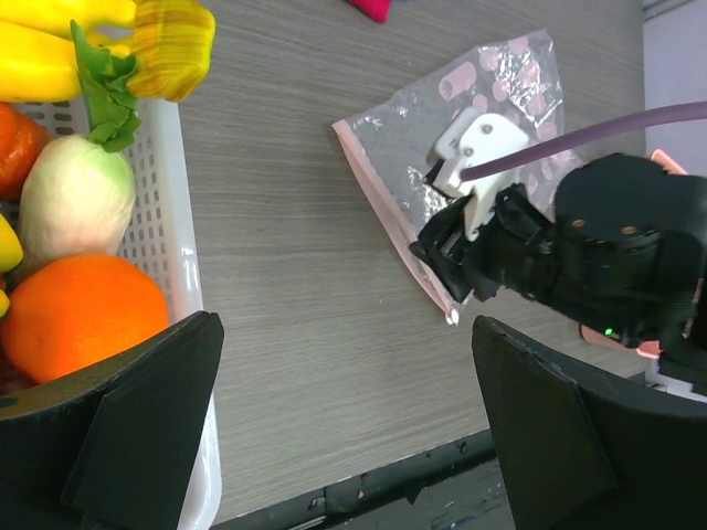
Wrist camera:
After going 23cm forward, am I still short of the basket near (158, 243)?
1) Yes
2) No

2) No

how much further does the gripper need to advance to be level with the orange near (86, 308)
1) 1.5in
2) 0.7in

1) 1.5in

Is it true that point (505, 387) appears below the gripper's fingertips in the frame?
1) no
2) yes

2) yes

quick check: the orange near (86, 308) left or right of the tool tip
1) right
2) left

2) left

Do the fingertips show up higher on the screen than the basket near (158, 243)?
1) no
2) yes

1) no

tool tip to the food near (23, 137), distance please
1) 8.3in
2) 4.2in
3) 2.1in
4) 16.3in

1) 8.3in

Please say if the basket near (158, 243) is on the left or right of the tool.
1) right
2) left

2) left

